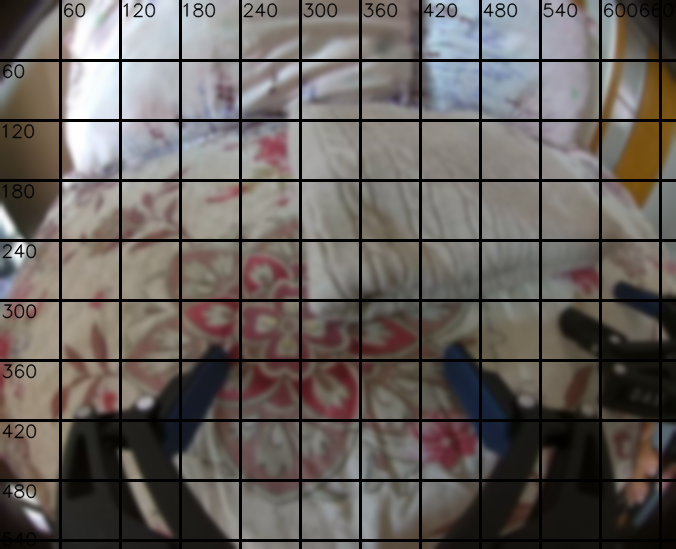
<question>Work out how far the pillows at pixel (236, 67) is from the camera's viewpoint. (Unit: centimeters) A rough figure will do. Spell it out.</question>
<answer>Nineteen centimetres</answer>
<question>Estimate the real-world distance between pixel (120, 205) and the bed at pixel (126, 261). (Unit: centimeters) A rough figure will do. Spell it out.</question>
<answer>Eleven centimetres</answer>
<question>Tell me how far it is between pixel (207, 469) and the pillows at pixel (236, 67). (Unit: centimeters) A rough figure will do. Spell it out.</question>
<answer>Thirty-three centimetres</answer>
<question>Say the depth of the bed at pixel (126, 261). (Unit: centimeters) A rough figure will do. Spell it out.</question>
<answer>Fourteen centimetres</answer>
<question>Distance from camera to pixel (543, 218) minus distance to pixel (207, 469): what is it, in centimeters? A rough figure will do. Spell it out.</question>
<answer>Three centimetres</answer>
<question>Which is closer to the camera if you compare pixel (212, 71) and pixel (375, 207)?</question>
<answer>Pixel (375, 207)</answer>
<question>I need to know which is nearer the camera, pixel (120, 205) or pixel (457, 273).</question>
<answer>Pixel (457, 273)</answer>
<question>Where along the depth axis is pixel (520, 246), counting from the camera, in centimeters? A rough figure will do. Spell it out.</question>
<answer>Eleven centimetres</answer>
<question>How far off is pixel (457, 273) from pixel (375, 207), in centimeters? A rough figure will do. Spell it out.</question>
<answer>Five centimetres</answer>
